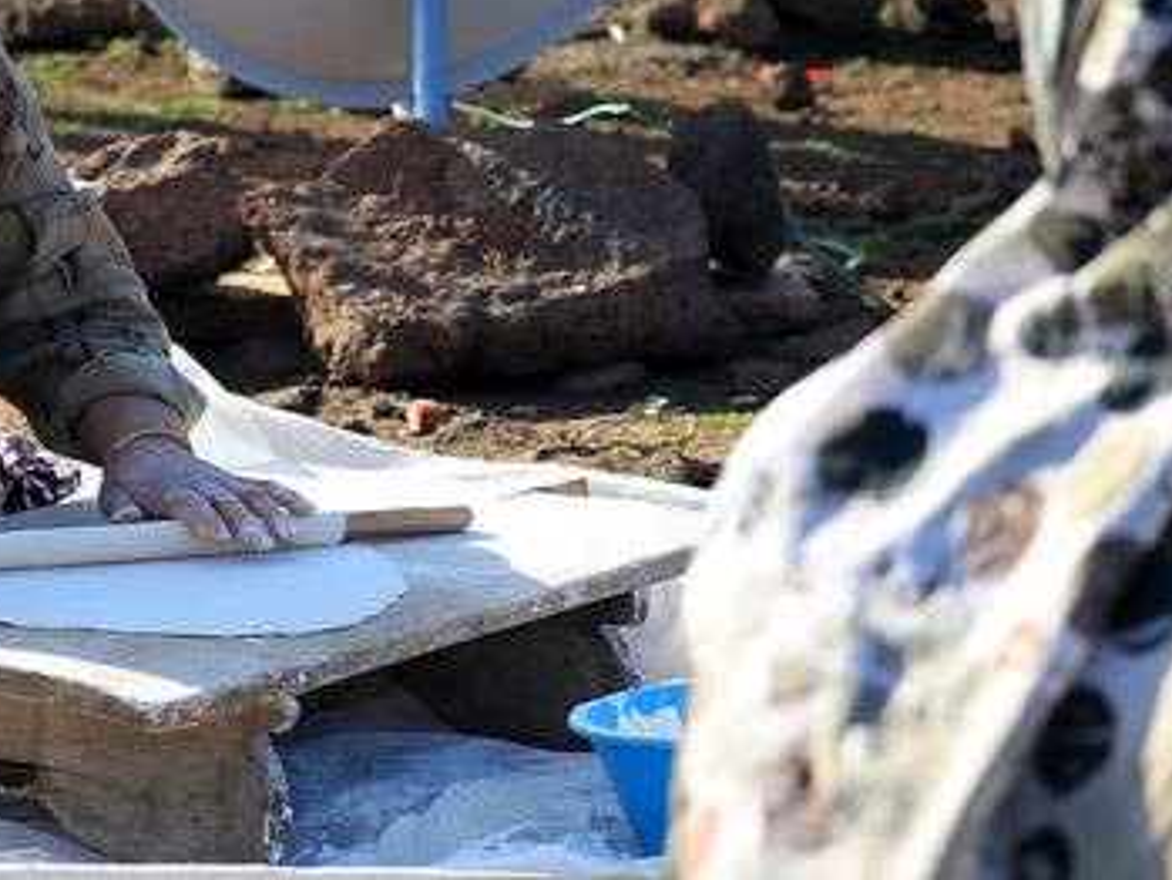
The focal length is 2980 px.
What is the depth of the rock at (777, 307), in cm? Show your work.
Endpoints: (731, 315), (818, 292)
Real size ≈ 16.5 cm
Size in the image = √((818 − 731)² + (315 − 292)²) = 90 px
Distance = focal length × real size / size in the image = 2980 × 16.5 / 90 = 546.3 cm
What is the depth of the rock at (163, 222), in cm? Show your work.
Endpoints: (81, 181), (227, 141)
Real size ≈ 27.2 cm
Size in the image = √((227 − 81)² + (181 − 141)²) = 151 px
Distance = focal length × real size / size in the image = 2980 × 27.2 / 151 = 536.8 cm
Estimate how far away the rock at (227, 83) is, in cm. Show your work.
Endpoints: (186, 49), (262, 96)
Real size ≈ 22.5 cm
Size in the image = √((262 − 186)² + (96 − 49)²) = 89 px
Distance = focal length × real size / size in the image = 2980 × 22.5 / 89 = 753.4 cm
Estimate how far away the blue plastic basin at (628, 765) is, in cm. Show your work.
Endpoints: (673, 680), (646, 856)
Real size ≈ 17.3 cm
Size in the image = √((673 − 646)² + (856 − 680)²) = 178 px
Distance = focal length × real size / size in the image = 2980 × 17.3 / 178 = 289.6 cm
